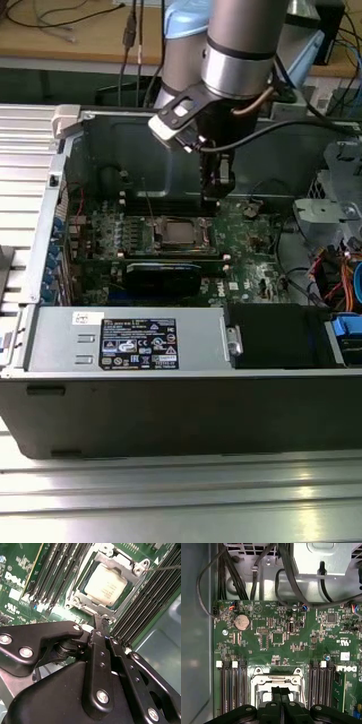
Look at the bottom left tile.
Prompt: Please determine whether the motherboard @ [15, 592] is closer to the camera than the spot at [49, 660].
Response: No

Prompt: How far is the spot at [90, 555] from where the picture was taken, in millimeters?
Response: Around 173 millimeters.

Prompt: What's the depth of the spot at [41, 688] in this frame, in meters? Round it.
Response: Depth: 0.06 meters.

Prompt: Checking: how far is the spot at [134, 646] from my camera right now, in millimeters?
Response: Approximately 232 millimeters.

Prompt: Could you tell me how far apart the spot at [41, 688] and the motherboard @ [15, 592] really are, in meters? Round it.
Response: Approximately 0.17 meters.

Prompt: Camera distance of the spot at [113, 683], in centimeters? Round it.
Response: The depth is 9 centimeters.

